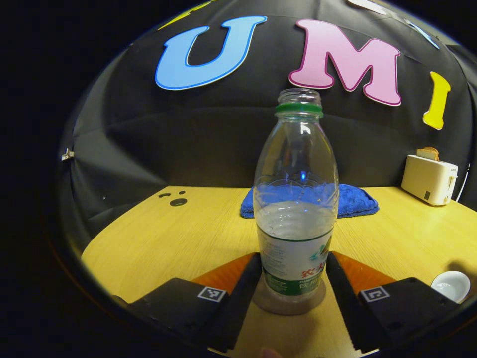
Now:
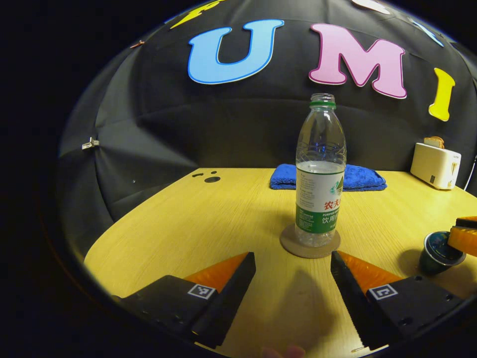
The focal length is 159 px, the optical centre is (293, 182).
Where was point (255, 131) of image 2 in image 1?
[225, 145]
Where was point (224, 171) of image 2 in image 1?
[192, 191]
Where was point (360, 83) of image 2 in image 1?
[349, 88]
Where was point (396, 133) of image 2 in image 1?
[388, 145]
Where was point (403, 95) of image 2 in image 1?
[397, 102]
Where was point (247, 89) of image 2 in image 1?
[216, 95]
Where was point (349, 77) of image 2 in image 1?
[337, 80]
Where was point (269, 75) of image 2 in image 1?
[243, 78]
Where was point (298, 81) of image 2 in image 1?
[276, 85]
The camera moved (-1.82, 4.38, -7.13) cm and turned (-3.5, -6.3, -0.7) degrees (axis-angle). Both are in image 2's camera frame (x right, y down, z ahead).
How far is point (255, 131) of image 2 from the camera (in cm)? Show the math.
Match in image 1: (225, 145)
Lens distortion: too large to triangulate
Depth ~ 46.5 cm
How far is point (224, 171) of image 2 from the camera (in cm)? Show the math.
Match in image 1: (192, 191)
Lens distortion: too large to triangulate
Depth ~ 54.1 cm
